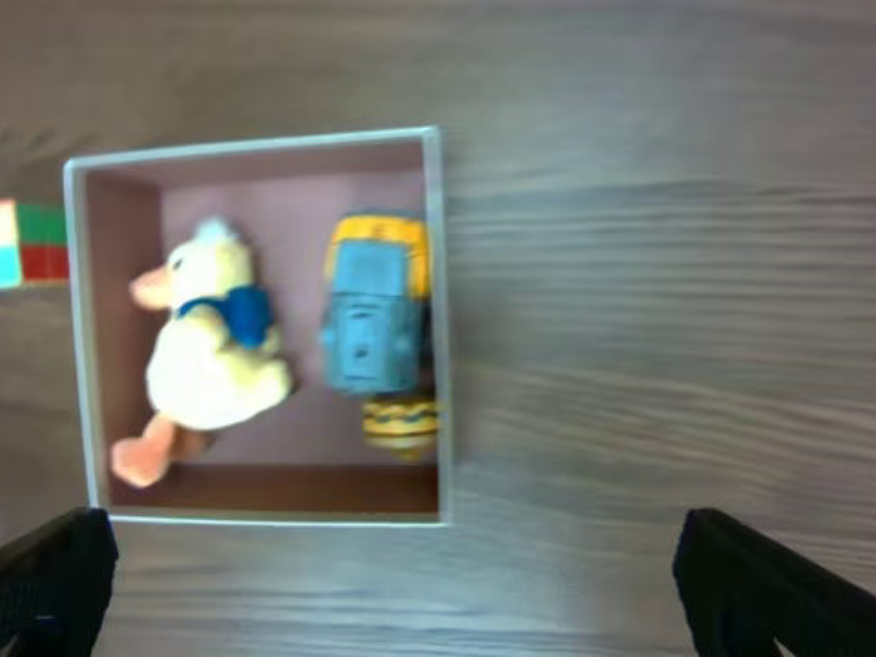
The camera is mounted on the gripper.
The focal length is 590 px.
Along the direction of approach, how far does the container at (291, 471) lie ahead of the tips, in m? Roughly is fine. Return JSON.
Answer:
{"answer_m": 0.24}
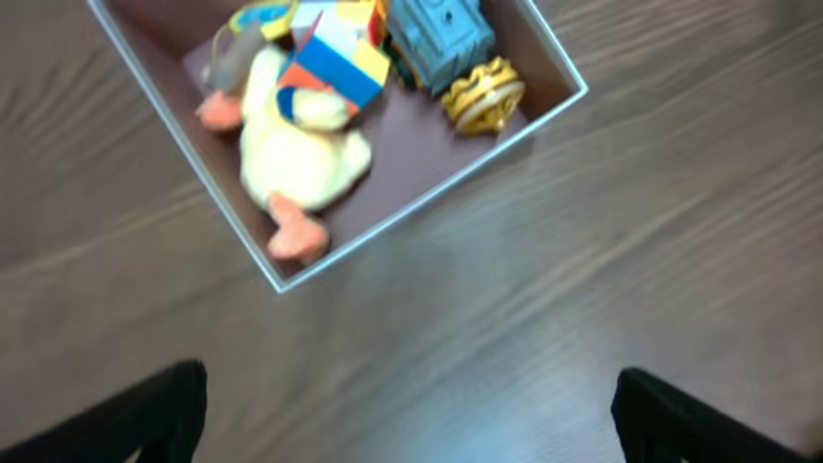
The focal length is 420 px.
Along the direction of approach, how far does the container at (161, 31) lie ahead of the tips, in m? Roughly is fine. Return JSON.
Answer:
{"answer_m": 0.23}
